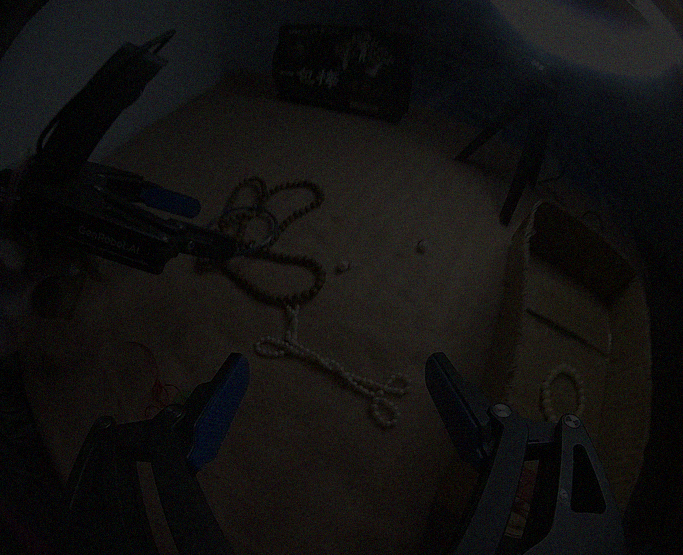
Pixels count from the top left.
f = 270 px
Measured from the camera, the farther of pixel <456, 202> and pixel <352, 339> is pixel <456, 202>.
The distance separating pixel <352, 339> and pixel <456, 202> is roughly 193 millimeters.
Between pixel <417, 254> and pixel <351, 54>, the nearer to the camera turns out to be pixel <417, 254>.
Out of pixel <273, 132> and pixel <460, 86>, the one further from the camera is pixel <460, 86>.
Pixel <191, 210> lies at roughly 208 millimeters from the camera.
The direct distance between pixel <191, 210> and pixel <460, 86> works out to 785 millimeters.
